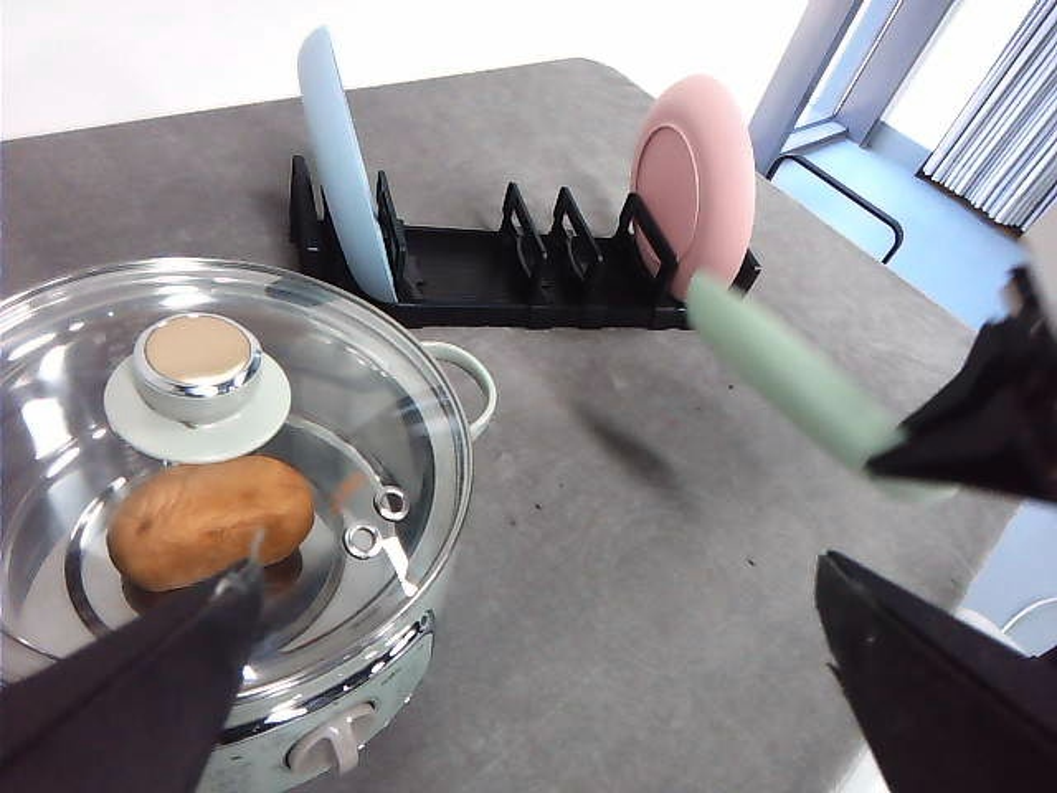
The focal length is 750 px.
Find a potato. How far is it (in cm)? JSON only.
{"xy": [192, 519], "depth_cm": 35.6}
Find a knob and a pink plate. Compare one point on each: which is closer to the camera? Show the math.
Knob: pixel (332, 744), depth ≈ 30.6 cm
Pink plate: pixel (691, 172), depth ≈ 61.8 cm
Depths: 30.6 < 61.8
Answer: knob
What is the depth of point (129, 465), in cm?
41.8
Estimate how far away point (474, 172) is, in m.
0.824
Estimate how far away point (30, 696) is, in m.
0.075
